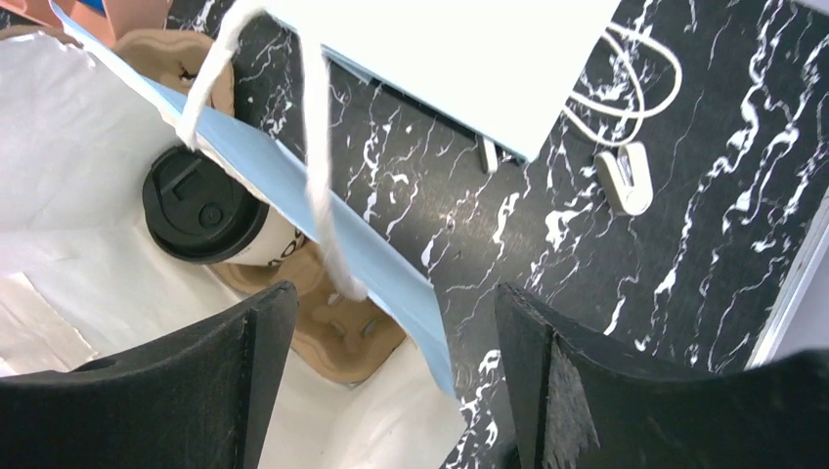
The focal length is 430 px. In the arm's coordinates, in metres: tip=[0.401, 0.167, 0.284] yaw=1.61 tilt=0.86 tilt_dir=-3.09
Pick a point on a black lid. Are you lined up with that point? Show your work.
Black lid: pixel (205, 215)
Spot straight below the gripper: (408, 252)
Offset right in the image: about -0.131 m
Offset up in the image: about 0.032 m
Image right, in the arm's axes = (cos(yaw), sin(yaw)) = (cos(1.61), sin(1.61)) = (-0.039, 0.999)
Image up, in the arm's axes = (-sin(yaw), cos(yaw)) = (-0.999, -0.039)
Move = offset right * image right + offset up * image up = -0.131 * (-0.039, 0.999) + 0.032 * (-0.999, -0.039) = (-0.027, -0.132) m
New position = tip + move = (0.401, 0.167) + (-0.027, -0.132) = (0.374, 0.035) m
Distance to move = sqrt((-0.027)^2 + (-0.132)^2) = 0.135 m
Lined up (within 0.02 m)? 0.135 >= 0.02, so no
